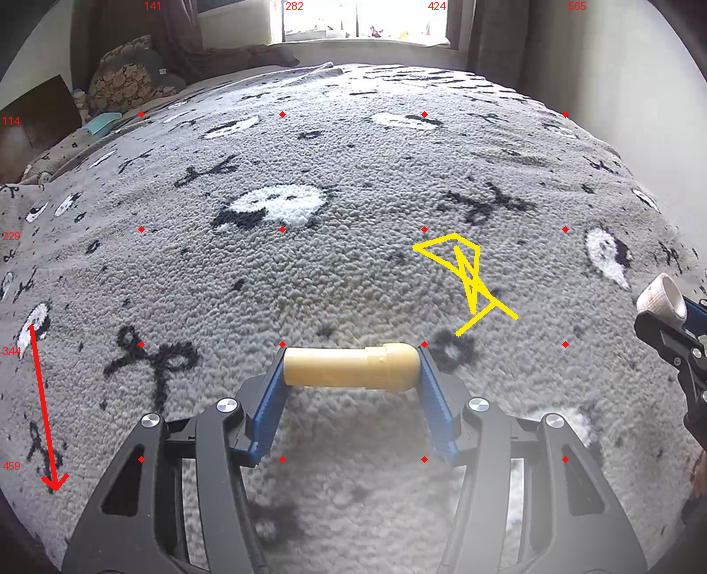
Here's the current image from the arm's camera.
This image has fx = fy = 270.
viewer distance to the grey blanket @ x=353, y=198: 20.1 centimetres
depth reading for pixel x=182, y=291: 15.5 centimetres
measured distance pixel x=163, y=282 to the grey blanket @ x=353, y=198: 15.5 centimetres
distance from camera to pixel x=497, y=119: 35.9 centimetres
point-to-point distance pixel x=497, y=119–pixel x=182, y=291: 50.4 centimetres
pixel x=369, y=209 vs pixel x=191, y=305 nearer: Pixel x=191, y=305
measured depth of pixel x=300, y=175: 23.0 centimetres
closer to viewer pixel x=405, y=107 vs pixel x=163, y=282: Pixel x=163, y=282
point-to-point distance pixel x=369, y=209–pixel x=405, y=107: 27.6 centimetres
